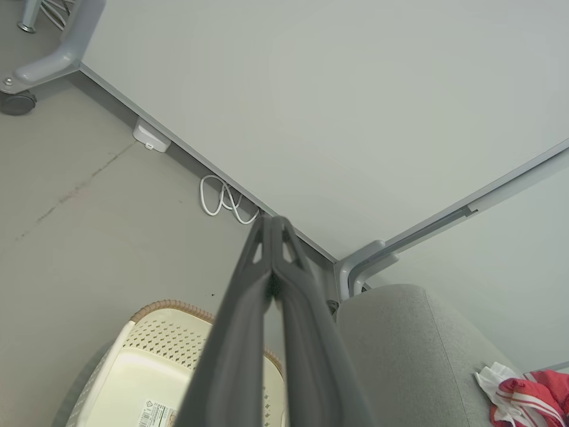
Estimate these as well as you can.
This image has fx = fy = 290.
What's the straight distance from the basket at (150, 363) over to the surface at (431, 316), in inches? 21.0 in
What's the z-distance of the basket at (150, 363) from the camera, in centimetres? 47.1 cm
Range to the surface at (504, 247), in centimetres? 87.9 cm
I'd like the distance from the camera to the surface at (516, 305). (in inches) 41.0 in
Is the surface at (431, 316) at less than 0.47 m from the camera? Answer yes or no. No
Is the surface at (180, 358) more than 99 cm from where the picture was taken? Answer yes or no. No
